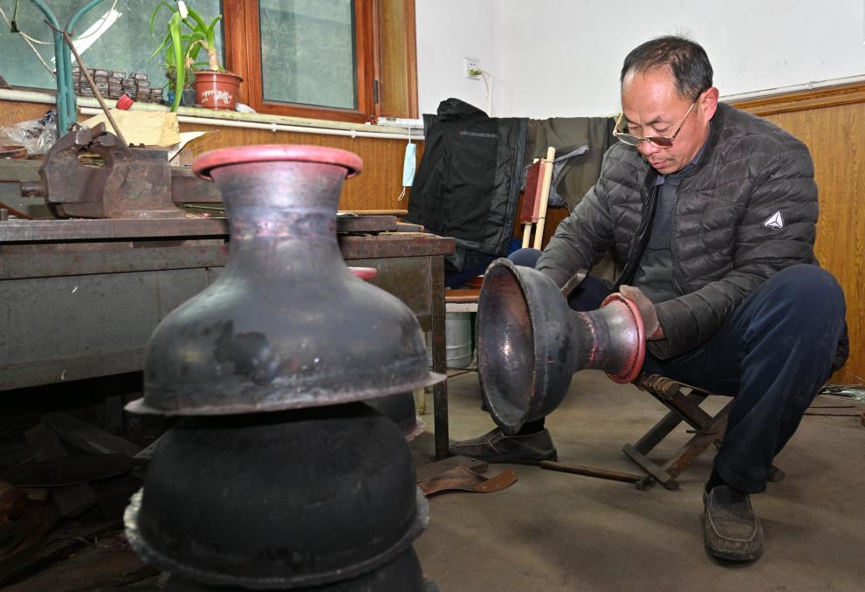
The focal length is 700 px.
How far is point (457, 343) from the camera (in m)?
4.38
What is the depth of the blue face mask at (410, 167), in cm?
470.3
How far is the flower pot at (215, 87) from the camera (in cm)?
397.1
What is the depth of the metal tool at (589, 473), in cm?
251.2
